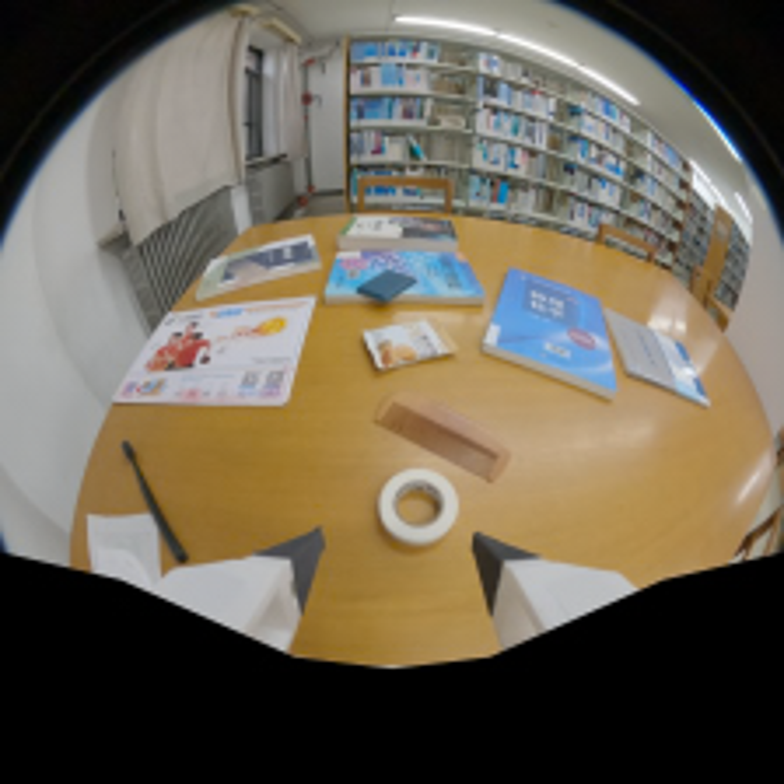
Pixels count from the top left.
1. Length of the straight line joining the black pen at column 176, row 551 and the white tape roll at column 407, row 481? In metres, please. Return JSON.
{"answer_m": 0.229}
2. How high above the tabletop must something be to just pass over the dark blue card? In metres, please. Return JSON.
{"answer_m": 0.022}
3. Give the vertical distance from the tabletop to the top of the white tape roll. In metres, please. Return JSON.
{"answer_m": 0.015}
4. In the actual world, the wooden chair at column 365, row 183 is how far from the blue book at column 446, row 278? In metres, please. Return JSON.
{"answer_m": 0.779}
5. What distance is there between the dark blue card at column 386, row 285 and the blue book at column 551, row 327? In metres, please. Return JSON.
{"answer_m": 0.264}
